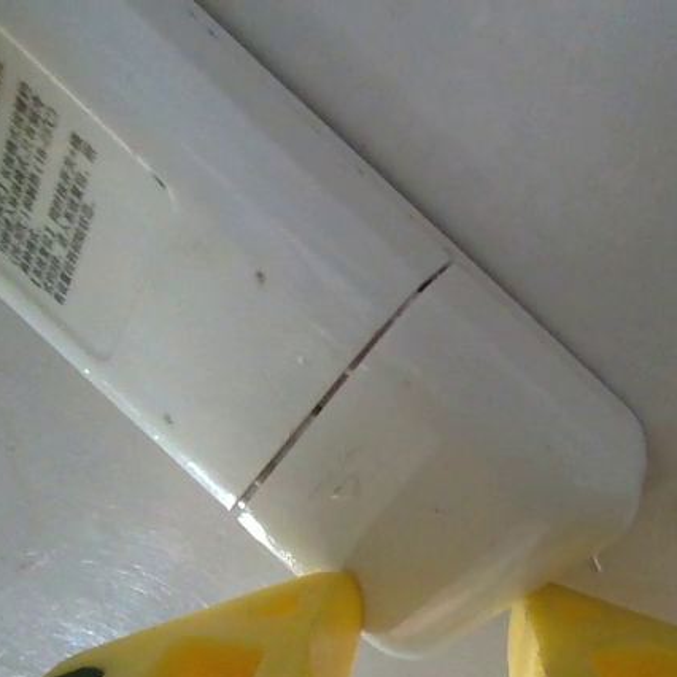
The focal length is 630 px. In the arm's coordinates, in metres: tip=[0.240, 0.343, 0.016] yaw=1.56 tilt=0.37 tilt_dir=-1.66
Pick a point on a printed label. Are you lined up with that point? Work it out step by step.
Printed label: at (18, 177)
Where the gripper would land: (428, 604)
Error right in the picture ≈ -0.053 m
Error up in the picture ≈ 0.060 m
Picture right, in the arm's axes = (cos(yaw), sin(yaw)) = (cos(1.56), sin(1.56)) = (0.011, 1.000)
Picture up, in the arm's axes = (-sin(yaw), cos(yaw)) = (-1.000, 0.011)
Move = error right × picture right + error up × picture up = -0.053 × (0.011, 1.000) + 0.060 × (-1.000, 0.011) = (-0.061, -0.052) m
Target = tip + move = (0.240, 0.343) + (-0.061, -0.052) = (0.179, 0.291) m
Distance to move = √((-0.061)² + (-0.052)²) = 0.080 m
Lined up (within 0.02 m)? 0.080 ≥ 0.02, so no
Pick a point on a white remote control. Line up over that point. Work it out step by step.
White remote control: at (313, 318)
Where the gripper would land: (428, 604)
Error right in the picture ≈ -0.011 m
Error up in the picture ≈ 0.046 m
Picture right, in the arm's axes = (cos(yaw), sin(yaw)) = (cos(1.56), sin(1.56)) = (0.011, 1.000)
Picture up, in the arm's axes = (-sin(yaw), cos(yaw)) = (-1.000, 0.011)
Move = error right × picture right + error up × picture up = -0.011 × (0.011, 1.000) + 0.046 × (-1.000, 0.011) = (-0.046, -0.010) m
Target = tip + move = (0.240, 0.343) + (-0.046, -0.010) = (0.194, 0.333) m
Distance to move = √((-0.046)² + (-0.010)²) = 0.047 m
Lined up before moving (within 0.02 m)? 0.047 ≥ 0.02, so no
